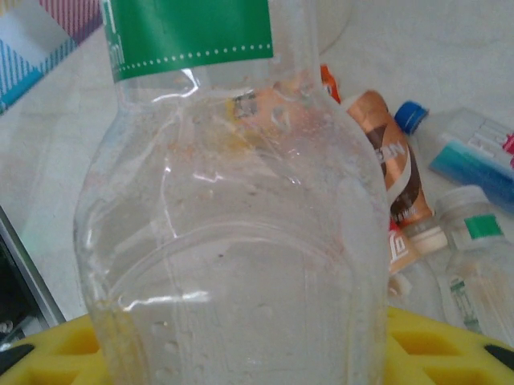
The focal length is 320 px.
Q: Tell me the width of the green label at (480, 226) in the real world. Round it. Tell me briefly.
A: The green label at (480, 226): about 0.02m.
